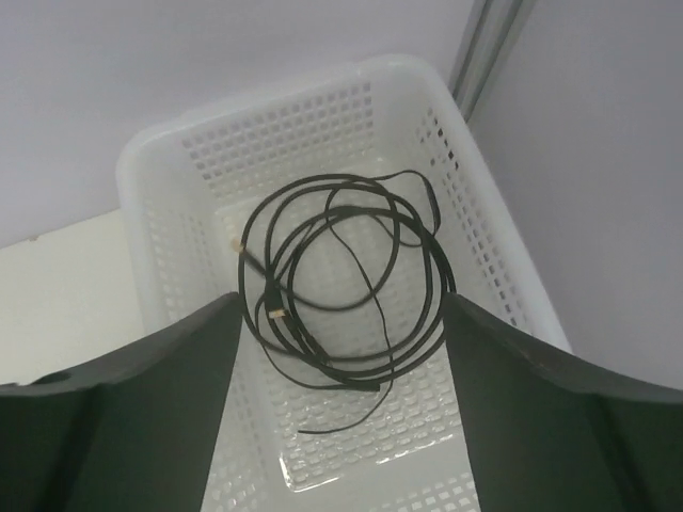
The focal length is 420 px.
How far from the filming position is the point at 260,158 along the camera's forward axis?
392 millimetres

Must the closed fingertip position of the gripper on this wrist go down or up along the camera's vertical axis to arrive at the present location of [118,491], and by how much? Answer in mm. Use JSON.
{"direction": "down", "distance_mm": 24}

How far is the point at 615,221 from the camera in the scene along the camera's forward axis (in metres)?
0.297

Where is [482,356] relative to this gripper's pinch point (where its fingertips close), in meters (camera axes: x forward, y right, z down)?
(-0.039, 0.039, 0.008)

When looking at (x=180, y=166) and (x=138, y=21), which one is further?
(x=180, y=166)

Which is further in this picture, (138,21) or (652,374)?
(652,374)

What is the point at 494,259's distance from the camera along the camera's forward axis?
0.323 m

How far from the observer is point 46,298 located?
41.0 cm

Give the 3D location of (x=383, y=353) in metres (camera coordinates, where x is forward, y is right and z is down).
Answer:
(0.368, 0.036, 0.081)

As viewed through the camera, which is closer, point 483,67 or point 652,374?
point 652,374

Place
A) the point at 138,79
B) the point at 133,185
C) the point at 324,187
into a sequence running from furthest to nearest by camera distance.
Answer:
the point at 324,187, the point at 133,185, the point at 138,79

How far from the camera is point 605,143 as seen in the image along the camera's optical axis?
0.926ft

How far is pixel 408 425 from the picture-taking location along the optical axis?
0.361 m

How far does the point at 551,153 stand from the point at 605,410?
1.091 feet

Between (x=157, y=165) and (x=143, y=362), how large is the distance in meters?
0.297

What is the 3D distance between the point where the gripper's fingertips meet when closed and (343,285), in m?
0.245

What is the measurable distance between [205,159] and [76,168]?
0.354 feet

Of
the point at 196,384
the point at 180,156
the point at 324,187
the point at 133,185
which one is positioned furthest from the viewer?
the point at 324,187

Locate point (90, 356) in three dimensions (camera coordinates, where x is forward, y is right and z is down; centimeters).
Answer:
(39.3, -24.1, 9.1)

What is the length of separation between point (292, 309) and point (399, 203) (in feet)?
0.470

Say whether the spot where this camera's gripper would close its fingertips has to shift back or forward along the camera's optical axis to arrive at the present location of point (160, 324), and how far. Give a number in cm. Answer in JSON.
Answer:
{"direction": "forward", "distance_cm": 14.1}

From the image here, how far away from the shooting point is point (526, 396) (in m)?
0.084

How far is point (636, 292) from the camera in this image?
29.9 cm

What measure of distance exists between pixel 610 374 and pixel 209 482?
267 millimetres

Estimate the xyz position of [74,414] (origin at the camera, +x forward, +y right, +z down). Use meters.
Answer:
(0.061, -0.040, 0.023)

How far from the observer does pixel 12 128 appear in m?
0.293

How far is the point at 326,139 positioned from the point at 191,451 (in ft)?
1.113
